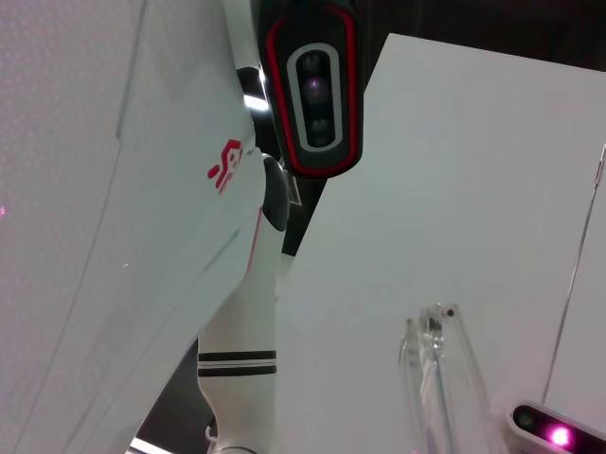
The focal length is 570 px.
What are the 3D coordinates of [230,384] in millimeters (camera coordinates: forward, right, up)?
(437, -60, -119)

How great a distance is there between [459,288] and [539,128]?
305 mm

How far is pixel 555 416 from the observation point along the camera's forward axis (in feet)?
2.49

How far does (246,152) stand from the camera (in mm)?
304

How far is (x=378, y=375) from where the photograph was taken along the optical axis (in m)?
0.82

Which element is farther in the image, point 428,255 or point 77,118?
point 428,255

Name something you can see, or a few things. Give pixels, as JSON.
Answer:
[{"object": "glasses", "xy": [440, 379]}]

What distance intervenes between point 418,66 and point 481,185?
10.06 inches

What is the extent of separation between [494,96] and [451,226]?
251 millimetres

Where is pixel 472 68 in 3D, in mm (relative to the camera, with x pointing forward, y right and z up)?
(1003, 282, 278)

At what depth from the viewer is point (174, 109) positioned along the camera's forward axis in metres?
0.23

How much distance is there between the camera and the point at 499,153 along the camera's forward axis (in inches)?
36.80

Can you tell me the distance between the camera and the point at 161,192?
24.2 cm

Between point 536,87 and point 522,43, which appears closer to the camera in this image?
point 536,87

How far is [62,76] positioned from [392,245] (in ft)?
2.50

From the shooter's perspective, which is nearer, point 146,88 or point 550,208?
point 146,88

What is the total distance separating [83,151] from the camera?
191 mm

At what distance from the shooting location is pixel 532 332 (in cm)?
81.7
